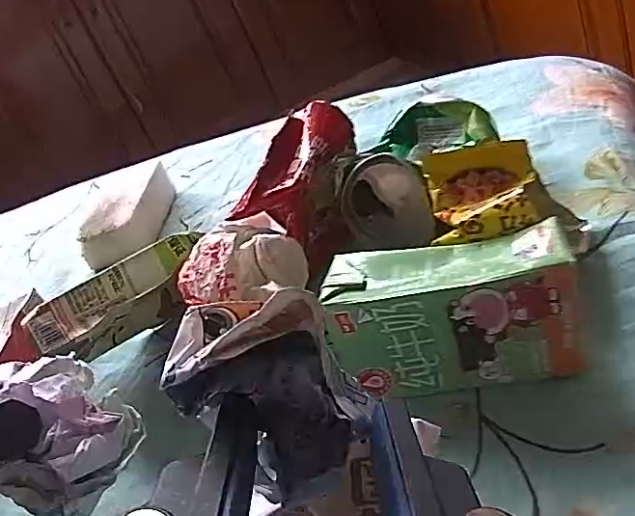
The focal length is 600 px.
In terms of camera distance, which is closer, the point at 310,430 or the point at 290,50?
the point at 310,430

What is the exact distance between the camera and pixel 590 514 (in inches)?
5.88

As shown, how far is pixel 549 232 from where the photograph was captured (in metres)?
0.18

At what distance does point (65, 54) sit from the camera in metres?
1.30

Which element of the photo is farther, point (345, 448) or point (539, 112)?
point (539, 112)

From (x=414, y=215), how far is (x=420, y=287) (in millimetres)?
73

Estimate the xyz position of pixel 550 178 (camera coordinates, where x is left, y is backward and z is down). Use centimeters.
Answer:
(-11.2, -27.0, -3.8)

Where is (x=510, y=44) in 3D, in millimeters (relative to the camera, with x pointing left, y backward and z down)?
(-358, -1012, -393)

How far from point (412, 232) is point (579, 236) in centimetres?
7.2

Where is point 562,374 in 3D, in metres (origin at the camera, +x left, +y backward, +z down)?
(-0.082, -0.186, 0.039)

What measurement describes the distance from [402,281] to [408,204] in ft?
0.22

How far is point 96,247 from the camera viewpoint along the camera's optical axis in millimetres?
354

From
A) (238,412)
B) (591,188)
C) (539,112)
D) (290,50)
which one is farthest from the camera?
(290,50)

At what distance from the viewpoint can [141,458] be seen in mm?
236

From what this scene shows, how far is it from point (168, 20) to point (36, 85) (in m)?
0.37

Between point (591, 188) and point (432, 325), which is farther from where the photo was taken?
point (591, 188)

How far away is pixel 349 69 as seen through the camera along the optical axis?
5.042 feet

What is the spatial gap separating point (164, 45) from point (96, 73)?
0.18 m

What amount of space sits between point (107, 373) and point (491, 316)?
198mm

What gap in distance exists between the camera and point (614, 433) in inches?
6.46

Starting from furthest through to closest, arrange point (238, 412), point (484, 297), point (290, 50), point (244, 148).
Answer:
point (290, 50)
point (244, 148)
point (484, 297)
point (238, 412)

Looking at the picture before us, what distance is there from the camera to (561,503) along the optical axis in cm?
15.6

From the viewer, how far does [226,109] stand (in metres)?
1.50
